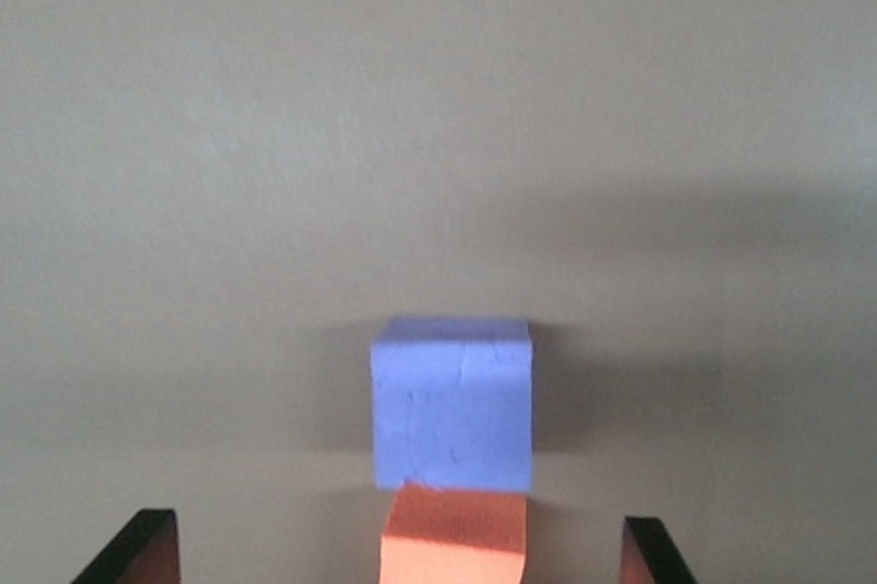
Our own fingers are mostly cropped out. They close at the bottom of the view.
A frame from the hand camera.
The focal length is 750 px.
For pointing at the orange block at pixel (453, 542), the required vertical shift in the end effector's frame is down.
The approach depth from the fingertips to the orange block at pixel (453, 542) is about 127 mm.
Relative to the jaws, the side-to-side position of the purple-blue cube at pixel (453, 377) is 12 mm to the right.
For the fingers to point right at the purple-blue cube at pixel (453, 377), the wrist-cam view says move up.
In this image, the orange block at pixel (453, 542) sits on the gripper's right.
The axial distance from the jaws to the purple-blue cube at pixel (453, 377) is 126 mm.
